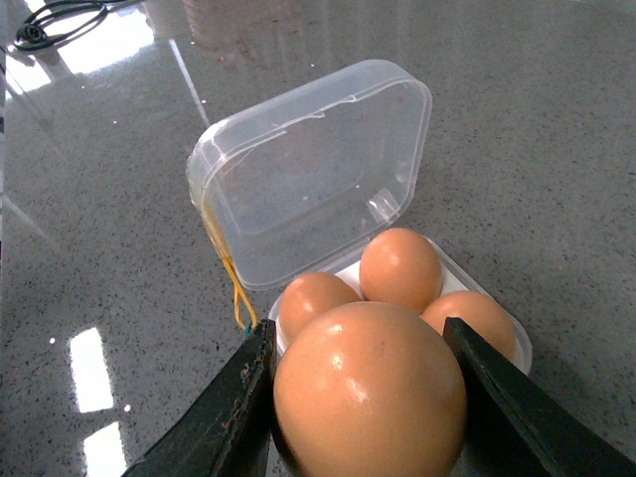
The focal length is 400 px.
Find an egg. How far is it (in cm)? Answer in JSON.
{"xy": [370, 392], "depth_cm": 7.1}
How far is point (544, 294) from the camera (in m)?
0.222
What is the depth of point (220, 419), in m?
0.066
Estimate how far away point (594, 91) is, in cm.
33.0
